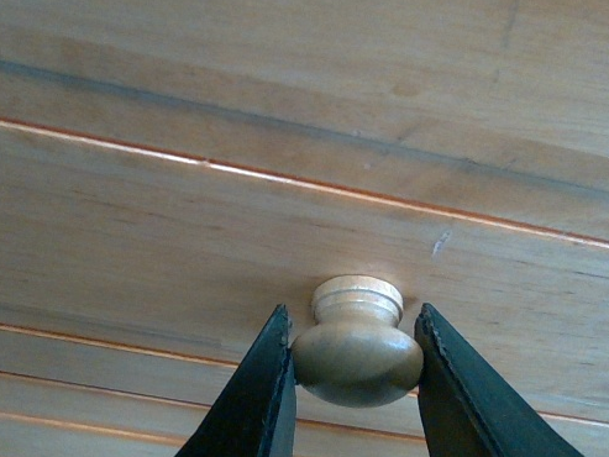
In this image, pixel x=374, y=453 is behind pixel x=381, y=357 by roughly 3.6 in.
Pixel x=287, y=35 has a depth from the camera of 2.4 in.
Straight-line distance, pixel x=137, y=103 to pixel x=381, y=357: 2.3 in.
